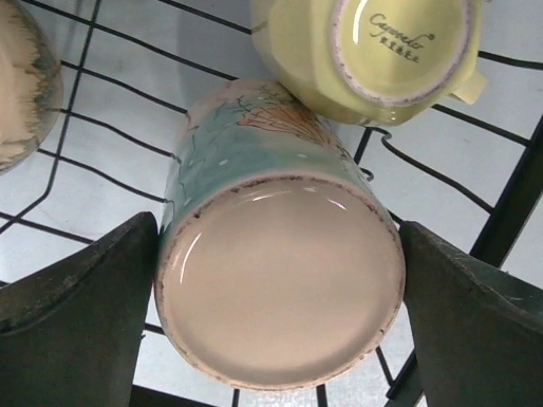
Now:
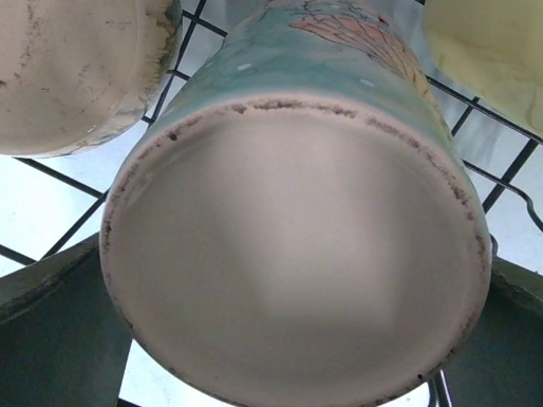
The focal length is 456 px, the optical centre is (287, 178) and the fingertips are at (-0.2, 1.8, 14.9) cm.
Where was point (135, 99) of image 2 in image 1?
[18, 131]
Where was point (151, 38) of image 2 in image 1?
[21, 83]
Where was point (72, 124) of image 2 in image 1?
out of view
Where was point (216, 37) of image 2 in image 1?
[110, 86]
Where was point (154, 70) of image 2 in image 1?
[31, 107]
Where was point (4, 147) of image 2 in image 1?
out of view
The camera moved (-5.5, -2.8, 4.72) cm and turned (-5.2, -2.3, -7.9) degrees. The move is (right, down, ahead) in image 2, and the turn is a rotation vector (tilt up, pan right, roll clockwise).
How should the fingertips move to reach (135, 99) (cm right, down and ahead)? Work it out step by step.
In image 1: (18, 131)
Lens distortion: small
Corrected for the turn = (18, 131) rotated by (5.2, 2.3, 7.9) degrees = (49, 55)
Parallax in x = 49 - 135 = -86 px
Pixels from centre = 49 - 287 = -238 px
Depth = (focal length * move right - pixels from centre * move ahead) / parallax = (456 * (-5.5) - (-238) * 4.72) / (-86) = (-2508 - (-1123.36)) / (-86) = -1384.64 / (-86) = 16.1 cm
Right of the camera = (x - centre x) * depth / focal length = (135 - 287) * 16.1 / 456 = -5.4 cm
Down from the camera = (y - centre y) * depth / focal length = (99 - 178) * 16.1 / 456 = -2.8 cm
Offset = (right, down, depth) - fingertips = (-5.4, -2.8, 16.1) - (-0.2, 1.8, 14.9) = (-5.2, -4.6, 1.2) cm
Would the fingertips close on that exact spot? no
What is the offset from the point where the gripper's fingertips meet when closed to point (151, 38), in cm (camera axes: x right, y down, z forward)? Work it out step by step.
In image 1: (21, 83)
Lens distortion: small
Corrected for the turn = (21, 83) rotated by (5.2, 2.3, 7.9) degrees = (57, 7)
Parallax in x = 57 - 151 = -94 px
Pixels from centre = 57 - 287 = -230 px
Depth = (focal length * move right - pixels from centre * move ahead) / parallax = (456 * (-5.5) - (-230) * 4.72) / (-94) = (-2508 - (-1085.6)) / (-94) = -1422.4 / (-94) = 15.1 cm
Right of the camera = (x - centre x) * depth / focal length = (151 - 287) * 15.1 / 456 = -4.5 cm
Down from the camera = (y - centre y) * depth / focal length = (38 - 178) * 15.1 / 456 = -4.6 cm
Offset = (right, down, depth) - fingertips = (-4.5, -4.6, 15.1) - (-0.2, 1.8, 14.9) = (-4.3, -6.4, 0.2) cm
Would the fingertips close on that exact spot? no
